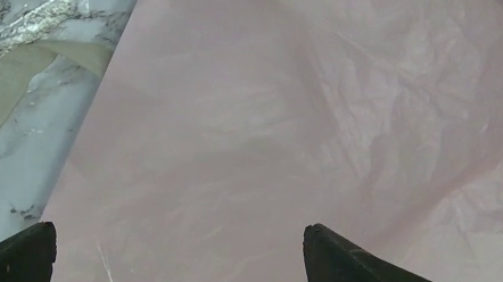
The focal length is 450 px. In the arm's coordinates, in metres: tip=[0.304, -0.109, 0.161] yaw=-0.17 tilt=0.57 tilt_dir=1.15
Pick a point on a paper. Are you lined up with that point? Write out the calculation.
Paper: pixel (321, 64)
Going straight down, the gripper lands at: (151, 135)
Offset right in the image: about 0.109 m
Offset up in the image: about 0.042 m
Image right, in the arm's axes = (cos(yaw), sin(yaw)) = (cos(-0.17), sin(-0.17)) = (0.986, -0.169)
Image up, in the arm's axes = (-sin(yaw), cos(yaw)) = (0.169, 0.986)
Move = offset right * image right + offset up * image up = 0.109 * (0.986, -0.169) + 0.042 * (0.169, 0.986) = (0.115, 0.023) m
Target = tip + move = (0.304, -0.109) + (0.115, 0.023) = (0.419, -0.086) m
Length of the move = sqrt(0.115^2 + 0.023^2) = 0.117 m
Lined up (within 0.02 m)? 0.117 >= 0.02, so no
